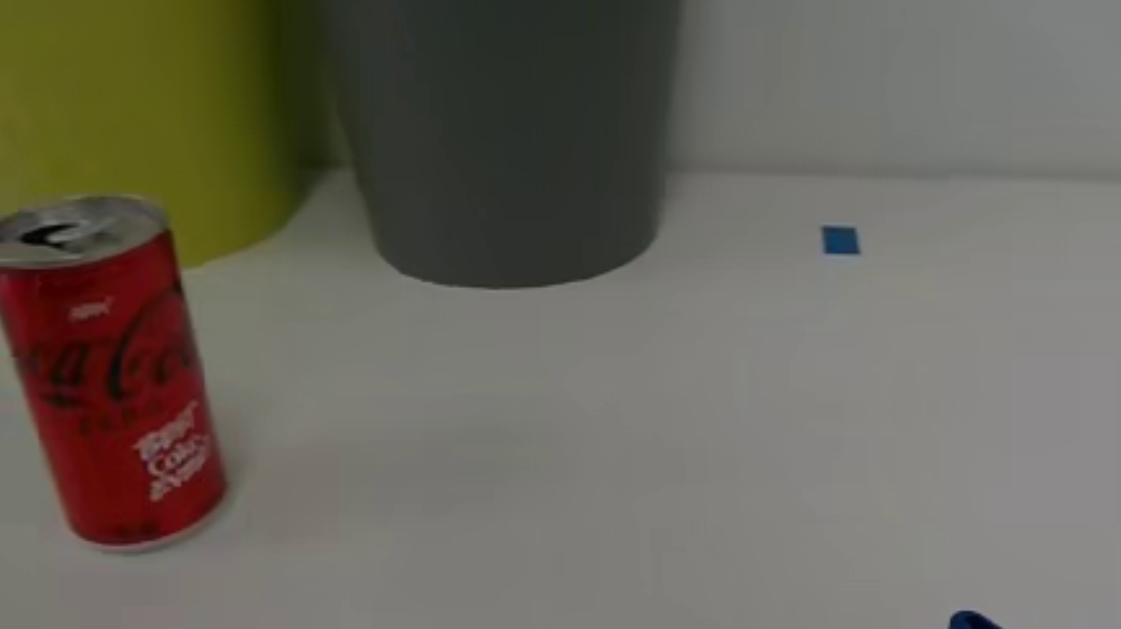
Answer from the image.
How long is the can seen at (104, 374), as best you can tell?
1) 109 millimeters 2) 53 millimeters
1

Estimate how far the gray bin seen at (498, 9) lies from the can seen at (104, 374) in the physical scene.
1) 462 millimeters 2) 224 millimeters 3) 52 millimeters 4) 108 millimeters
2

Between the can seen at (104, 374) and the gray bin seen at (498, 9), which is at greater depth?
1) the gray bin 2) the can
1

